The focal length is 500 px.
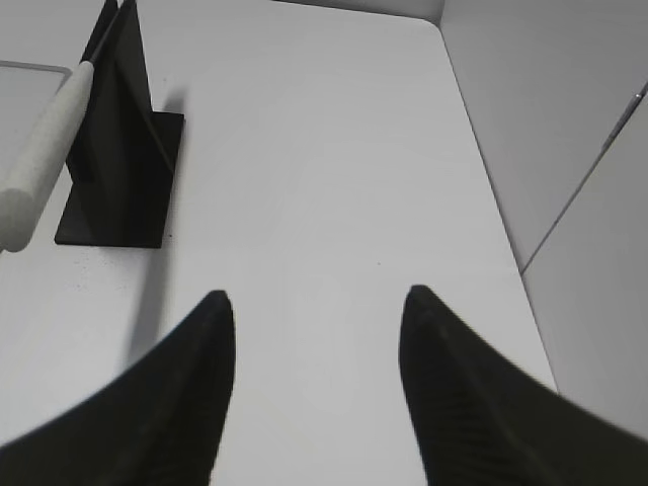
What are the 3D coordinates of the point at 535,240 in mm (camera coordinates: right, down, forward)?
(180, 14, 429)

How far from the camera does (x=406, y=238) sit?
0.448m

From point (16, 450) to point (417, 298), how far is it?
0.077m

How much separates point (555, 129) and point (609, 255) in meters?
0.119

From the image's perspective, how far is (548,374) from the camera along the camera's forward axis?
0.391 meters

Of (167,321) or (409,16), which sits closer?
(167,321)

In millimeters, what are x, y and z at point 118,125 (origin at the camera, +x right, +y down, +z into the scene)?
(-152, -73, 368)

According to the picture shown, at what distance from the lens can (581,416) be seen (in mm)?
70

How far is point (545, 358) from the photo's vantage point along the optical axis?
15.64 inches

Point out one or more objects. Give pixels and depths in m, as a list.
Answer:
- wall (506, 203): 0.477 m

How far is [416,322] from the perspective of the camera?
0.107 m

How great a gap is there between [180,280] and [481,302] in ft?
0.810

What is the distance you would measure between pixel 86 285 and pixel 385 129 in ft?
1.070

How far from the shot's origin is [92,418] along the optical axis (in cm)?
6.9

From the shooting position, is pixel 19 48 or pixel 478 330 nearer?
pixel 478 330

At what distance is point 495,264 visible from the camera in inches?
17.53

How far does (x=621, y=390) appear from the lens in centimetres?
32.6
